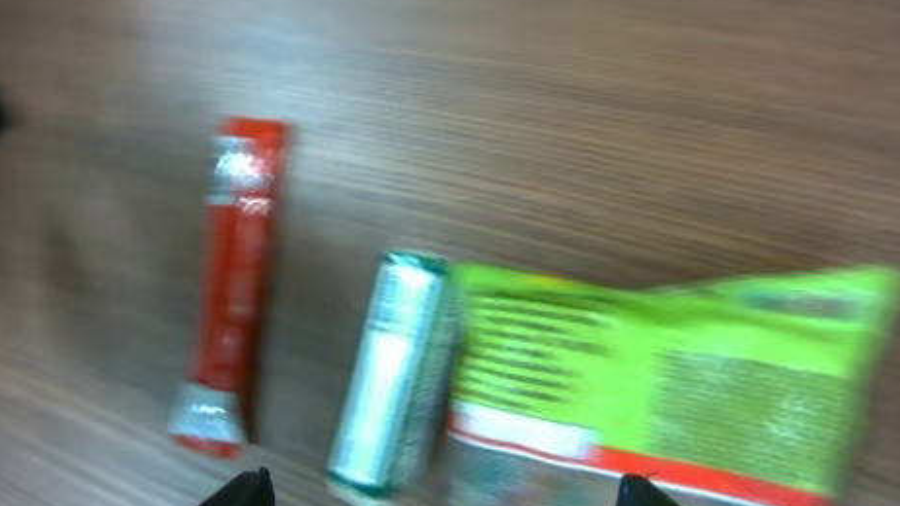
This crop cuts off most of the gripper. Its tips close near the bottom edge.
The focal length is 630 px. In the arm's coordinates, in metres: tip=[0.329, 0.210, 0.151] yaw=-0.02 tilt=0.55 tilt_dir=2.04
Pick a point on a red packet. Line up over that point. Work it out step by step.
Red packet: at (211, 411)
Going straight down, the gripper lands at: (549, 388)
Offset right in the image ≈ -0.152 m
Offset up in the image ≈ -0.019 m
Image right, in the arm's axes = (cos(yaw), sin(yaw)) = (cos(-0.02), sin(-0.02)) = (1.000, -0.020)
Image up, in the arm's axes = (-sin(yaw), cos(yaw)) = (0.020, 1.000)
Move = offset right × image right + offset up × image up = -0.152 × (1.000, -0.020) + (-0.019) × (0.020, 1.000) = (-0.152, -0.016) m
Goal = tip + move = (0.329, 0.210) + (-0.152, -0.016) = (0.177, 0.194) m
Distance to move = √((-0.152)² + (-0.016)²) = 0.153 m
Lined up already (within 0.02 m)? 0.153 ≥ 0.02, so no
